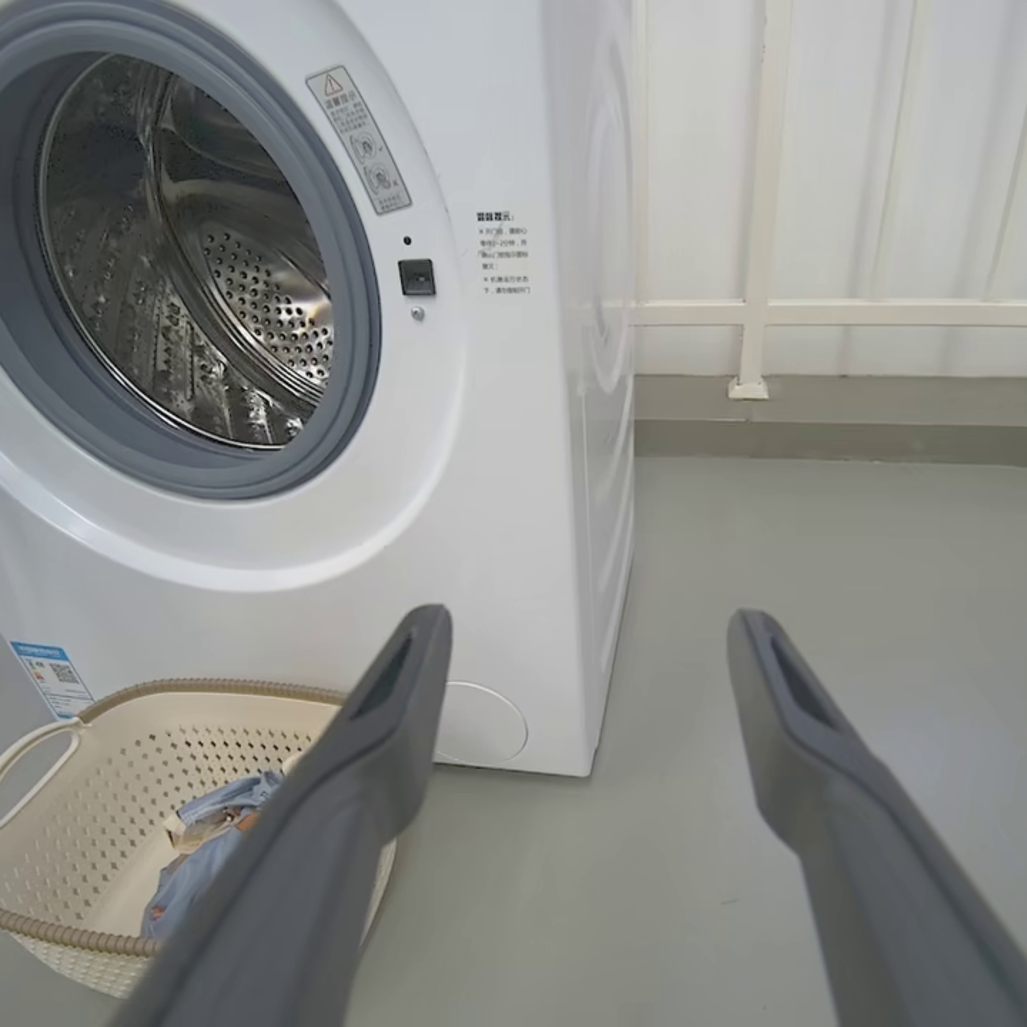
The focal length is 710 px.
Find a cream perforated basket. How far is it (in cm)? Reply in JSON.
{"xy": [70, 828], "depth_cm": 54.8}
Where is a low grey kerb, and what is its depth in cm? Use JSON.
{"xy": [1010, 420], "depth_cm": 108.6}
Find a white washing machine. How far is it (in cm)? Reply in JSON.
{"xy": [511, 501], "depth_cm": 47.9}
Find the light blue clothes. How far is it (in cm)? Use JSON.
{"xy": [204, 842], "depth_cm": 49.2}
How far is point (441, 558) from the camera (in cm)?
51.6
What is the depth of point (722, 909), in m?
0.523
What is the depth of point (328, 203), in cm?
41.8
